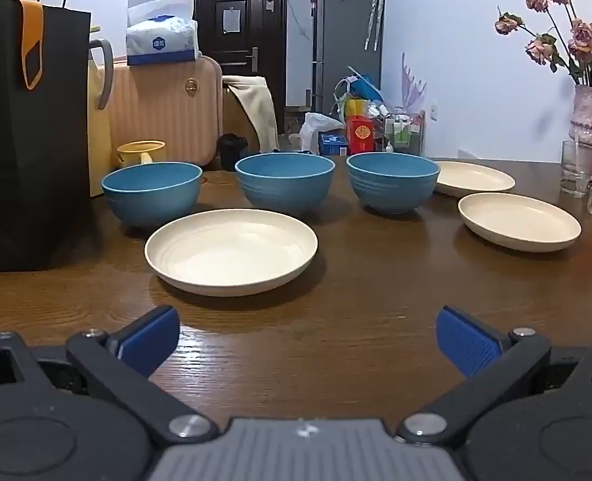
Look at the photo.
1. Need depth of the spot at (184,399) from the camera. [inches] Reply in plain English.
About 10.9 in from the camera.
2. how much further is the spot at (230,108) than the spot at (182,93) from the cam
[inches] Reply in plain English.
11.3 in farther.
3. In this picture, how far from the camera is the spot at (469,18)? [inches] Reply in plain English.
Roughly 62.4 in.
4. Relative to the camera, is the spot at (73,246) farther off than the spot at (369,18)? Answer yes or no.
No.
